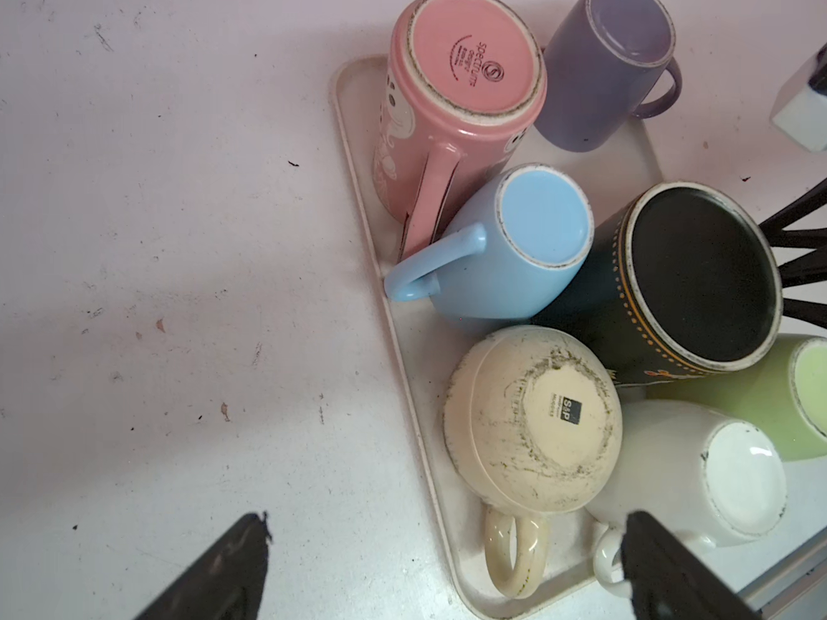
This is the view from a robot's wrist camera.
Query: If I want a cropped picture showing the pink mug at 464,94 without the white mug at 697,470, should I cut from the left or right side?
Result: right
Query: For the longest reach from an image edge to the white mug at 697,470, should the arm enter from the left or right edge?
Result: left
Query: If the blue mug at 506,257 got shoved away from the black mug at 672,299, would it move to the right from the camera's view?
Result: no
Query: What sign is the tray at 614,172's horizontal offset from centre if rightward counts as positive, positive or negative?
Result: positive
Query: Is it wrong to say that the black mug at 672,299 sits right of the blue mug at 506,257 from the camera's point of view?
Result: no
